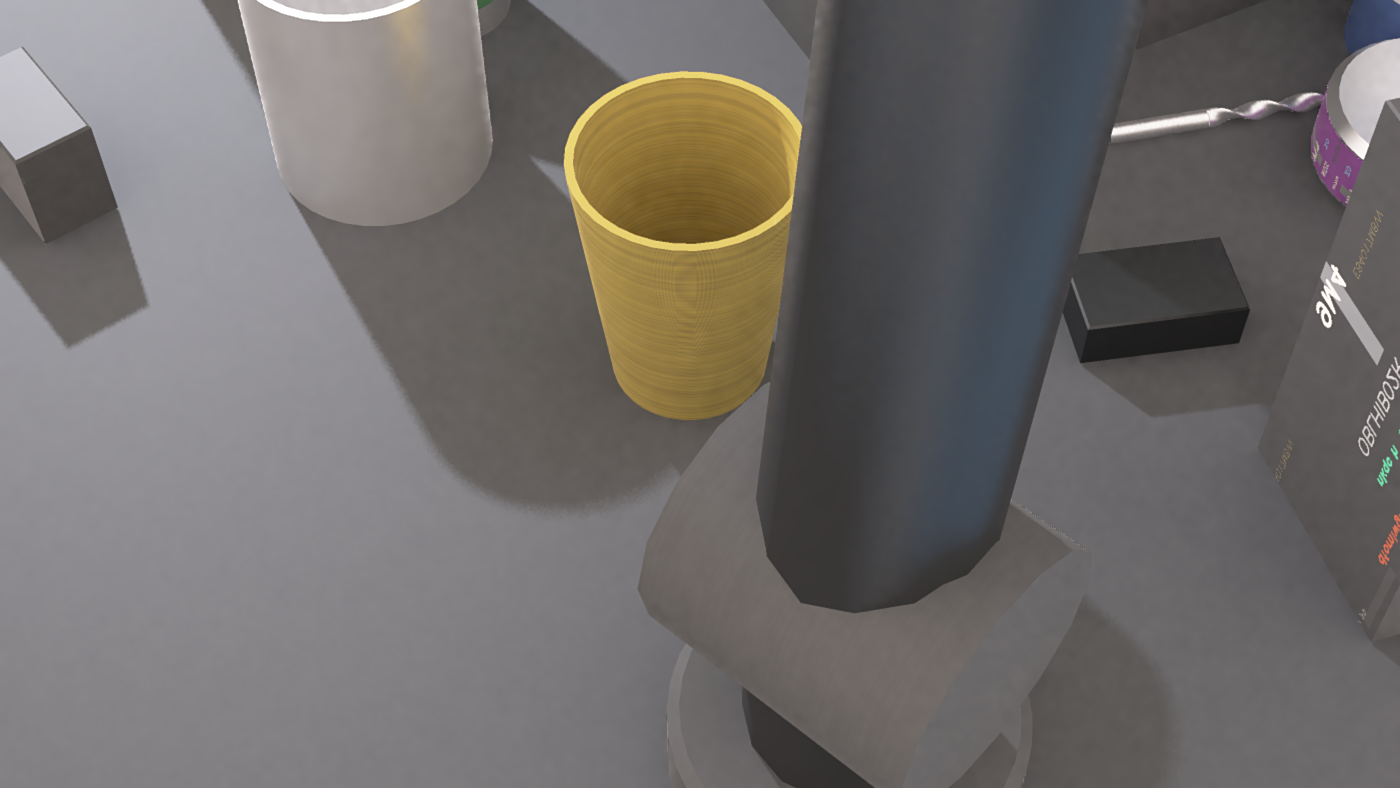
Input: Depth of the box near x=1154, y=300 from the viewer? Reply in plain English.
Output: Estimated at 75.3 cm.
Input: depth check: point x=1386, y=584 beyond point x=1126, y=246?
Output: no
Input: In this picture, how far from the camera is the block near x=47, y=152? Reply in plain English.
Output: 76.8 cm.
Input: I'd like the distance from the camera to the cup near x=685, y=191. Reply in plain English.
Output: About 73.8 cm from the camera.
